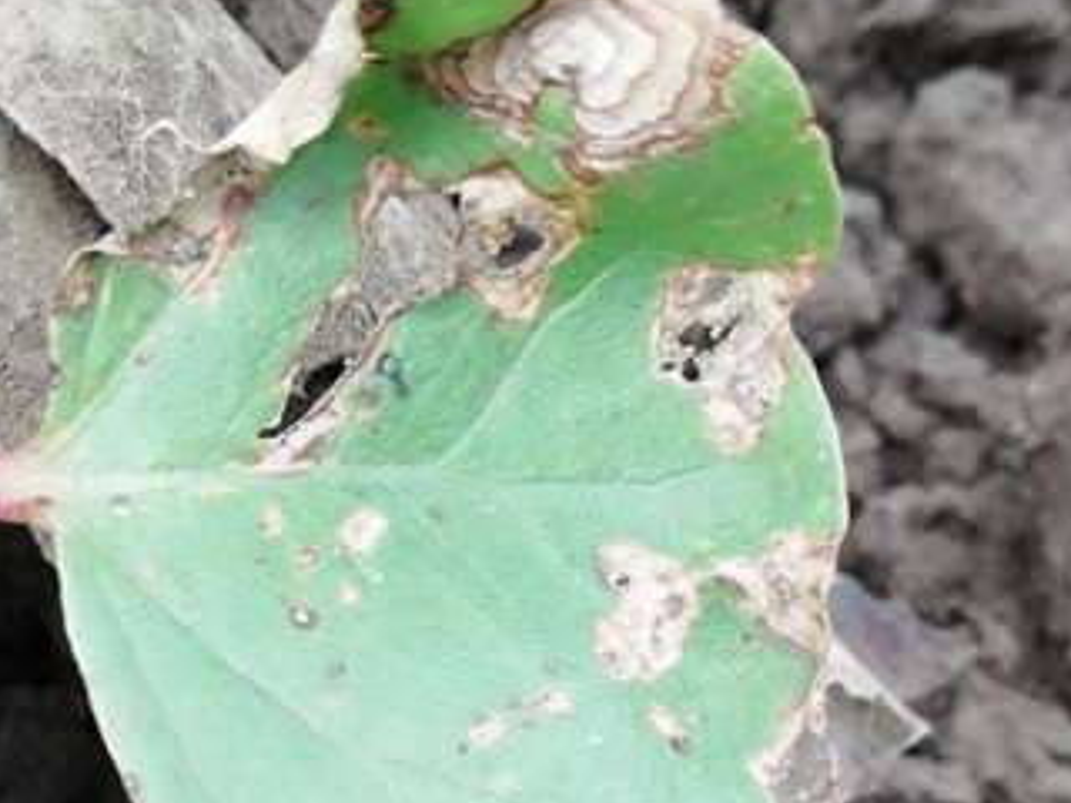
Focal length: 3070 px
measured depth of the point at (225, 647) (millimetres): 180
depth reading for the tan leaf lesion near (607, 45) (millimetres): 176
d(the tan leaf lesion near (607, 45), the point at (225, 647)) (millimetres): 41
straight-line distance the point at (229, 349) to the point at (748, 450) (millimetres): 32
the point at (748, 450) distance from viewpoint (millimetres): 181
